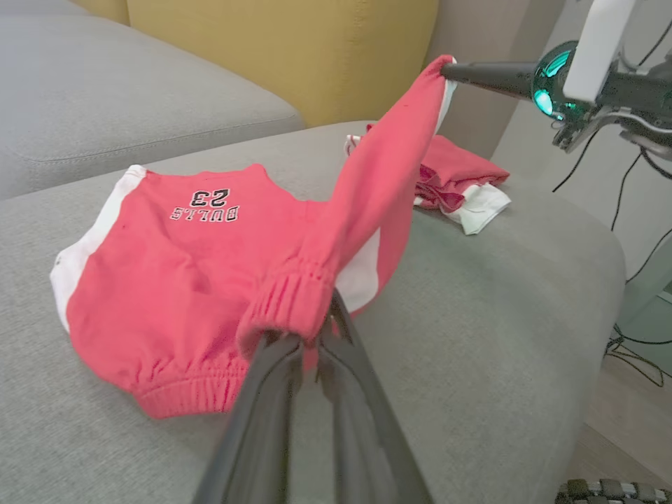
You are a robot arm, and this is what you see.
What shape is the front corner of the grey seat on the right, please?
It is broadly rounded, curving smoothly down toward the floor.
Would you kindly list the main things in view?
Red and white garment, folded cloth, grey seat, yellow cushion, gripper, robotic arm, cables.
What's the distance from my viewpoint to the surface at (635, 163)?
Approx. 92.5 cm
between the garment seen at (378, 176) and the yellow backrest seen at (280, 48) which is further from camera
The yellow backrest
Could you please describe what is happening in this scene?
A gripper at the bottom of the view and another robotic arm at the upper right are holding parts of a pinkish-red and white garment, with one sleeve-like part stretched between them. The garment lies on a grey upholstered seat, with a folded red and white cloth behind it. A yellow cushion and loose dark cables can be seen in the background.
